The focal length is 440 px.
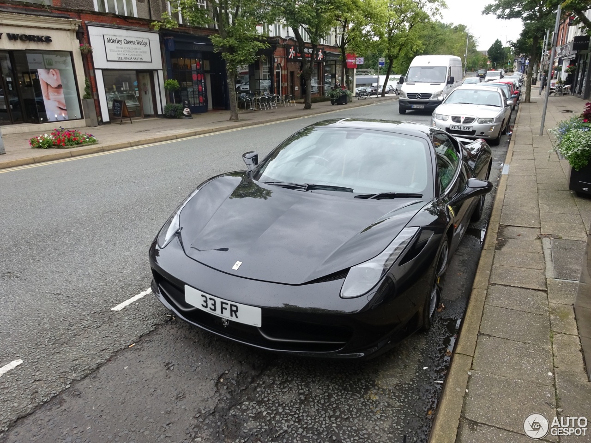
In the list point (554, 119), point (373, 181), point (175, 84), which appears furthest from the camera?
point (175, 84)

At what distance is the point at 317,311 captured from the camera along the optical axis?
92.2 inches

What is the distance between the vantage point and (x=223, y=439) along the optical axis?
221 centimetres

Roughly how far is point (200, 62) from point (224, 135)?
421 inches

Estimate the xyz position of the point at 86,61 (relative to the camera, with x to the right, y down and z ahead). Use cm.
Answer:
(-853, -654, 1794)

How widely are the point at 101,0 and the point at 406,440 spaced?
21082 mm

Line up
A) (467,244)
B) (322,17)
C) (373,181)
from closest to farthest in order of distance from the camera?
(373,181), (467,244), (322,17)

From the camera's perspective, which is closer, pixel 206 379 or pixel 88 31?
pixel 206 379

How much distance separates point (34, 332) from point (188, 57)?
22.4m

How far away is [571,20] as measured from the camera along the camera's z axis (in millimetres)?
22109

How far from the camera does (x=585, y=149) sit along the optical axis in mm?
6023

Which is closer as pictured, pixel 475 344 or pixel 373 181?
pixel 475 344

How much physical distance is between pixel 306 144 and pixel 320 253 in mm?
1756

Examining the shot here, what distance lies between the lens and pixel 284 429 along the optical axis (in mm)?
2273

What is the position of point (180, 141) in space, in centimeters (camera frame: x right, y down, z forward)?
(-368, -257, 1413)

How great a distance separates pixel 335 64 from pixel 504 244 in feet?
130

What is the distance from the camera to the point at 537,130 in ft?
45.5

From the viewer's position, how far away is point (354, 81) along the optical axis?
48.3 m

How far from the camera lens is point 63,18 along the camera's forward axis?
16.7 metres

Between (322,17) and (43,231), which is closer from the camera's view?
(43,231)

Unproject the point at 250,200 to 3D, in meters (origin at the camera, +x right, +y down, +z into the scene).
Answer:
(-0.34, -0.16, 3.34)

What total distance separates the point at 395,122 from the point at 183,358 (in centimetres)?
301

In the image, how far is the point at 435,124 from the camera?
1152 centimetres
